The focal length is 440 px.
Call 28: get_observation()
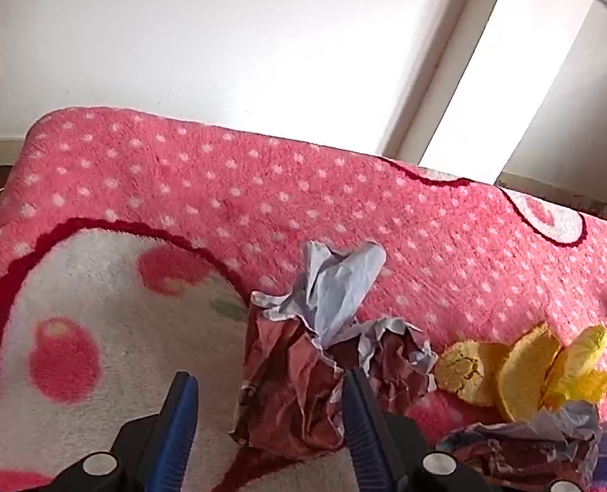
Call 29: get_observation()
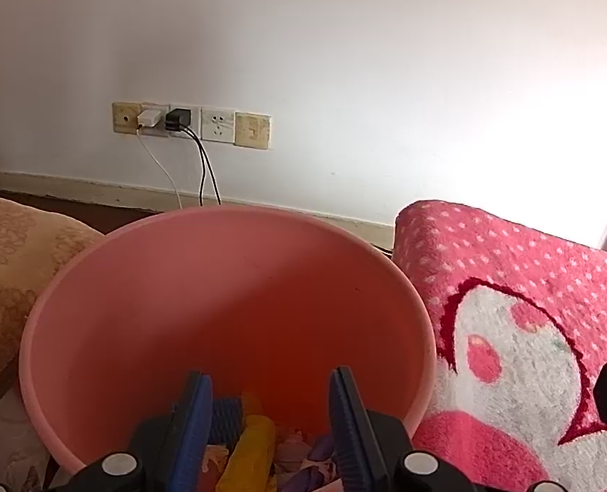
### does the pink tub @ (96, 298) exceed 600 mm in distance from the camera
nope

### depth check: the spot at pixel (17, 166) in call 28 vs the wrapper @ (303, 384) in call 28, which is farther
the spot at pixel (17, 166) in call 28

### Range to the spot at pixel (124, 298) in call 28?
170 mm

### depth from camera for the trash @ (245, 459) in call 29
302 mm

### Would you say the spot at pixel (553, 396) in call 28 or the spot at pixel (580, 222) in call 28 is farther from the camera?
the spot at pixel (580, 222) in call 28

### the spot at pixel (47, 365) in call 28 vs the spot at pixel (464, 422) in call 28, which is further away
the spot at pixel (464, 422) in call 28

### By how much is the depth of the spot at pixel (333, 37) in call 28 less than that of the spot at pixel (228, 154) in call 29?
215 mm

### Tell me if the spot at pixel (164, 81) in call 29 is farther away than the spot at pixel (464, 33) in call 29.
yep

